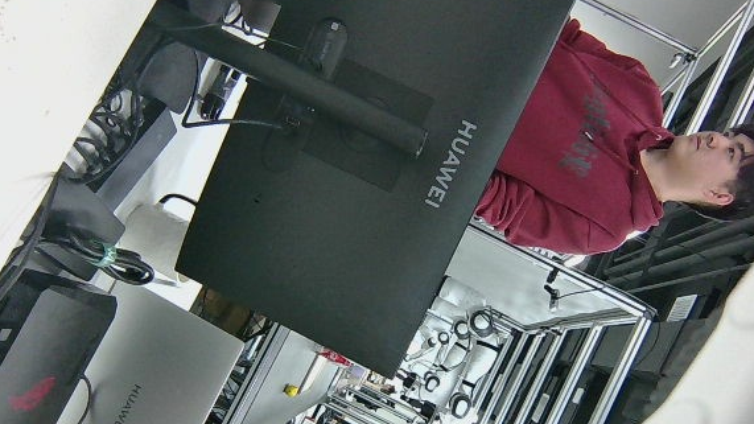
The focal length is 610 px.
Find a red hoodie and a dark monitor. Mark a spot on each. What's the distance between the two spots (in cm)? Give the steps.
Red hoodie: at (568, 190), depth ~ 145.2 cm
Dark monitor: at (328, 230), depth ~ 74.4 cm
Gap in the image plane ~ 49.3 cm
Depth gap = 145.2 - 74.4 = 70.8 cm
Total distance = sqrt(gap in the image plane**2 + depth gap**2) = sqrt(49.3**2 + 70.8**2) = 86.3 cm
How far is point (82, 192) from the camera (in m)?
0.651
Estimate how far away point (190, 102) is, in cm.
77.9
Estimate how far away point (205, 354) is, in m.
0.828
